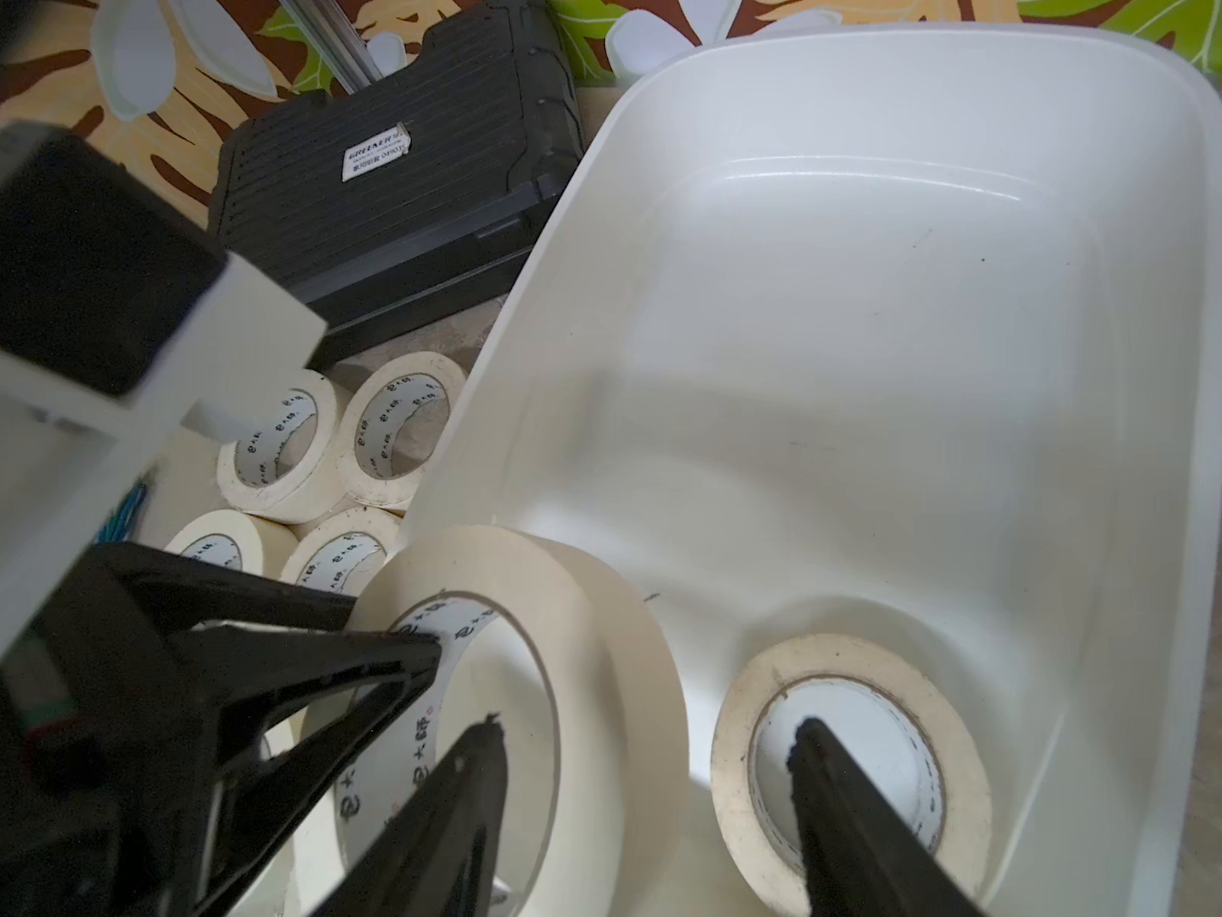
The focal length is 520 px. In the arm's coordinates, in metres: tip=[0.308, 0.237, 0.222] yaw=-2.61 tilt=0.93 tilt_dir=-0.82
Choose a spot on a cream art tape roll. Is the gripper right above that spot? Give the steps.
Cream art tape roll: pixel (279, 482)
Where the gripper would land: (697, 740)
Offset right in the picture ~ -0.337 m
Offset up in the picture ~ 0.152 m
Picture right, in the arm's axes = (cos(yaw), sin(yaw)) = (cos(-2.61), sin(-2.61)) = (-0.862, -0.507)
Picture up, in the arm's axes = (-sin(yaw), cos(yaw)) = (0.507, -0.862)
Move = offset right * picture right + offset up * picture up = -0.337 * (-0.862, -0.507) + 0.152 * (0.507, -0.862) = (0.368, 0.040) m
New position = tip + move = (0.308, 0.237) + (0.368, 0.040) = (0.676, 0.277) m
Distance to move = sqrt(0.368**2 + 0.040**2) = 0.370 m
Lined up (within 0.02 m)? 0.370 >= 0.02, so no
